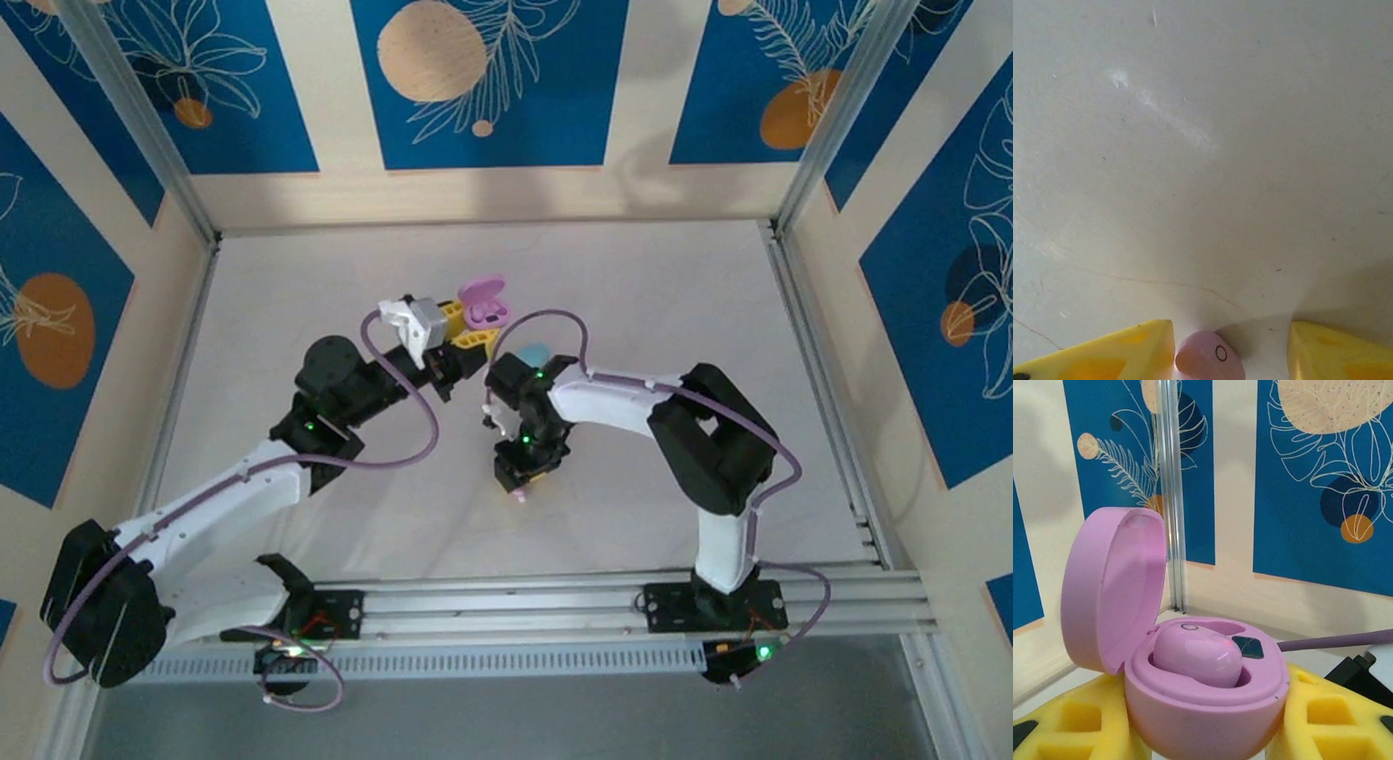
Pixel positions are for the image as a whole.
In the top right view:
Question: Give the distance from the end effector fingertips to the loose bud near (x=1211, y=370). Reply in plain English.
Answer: It measures 1.0cm.

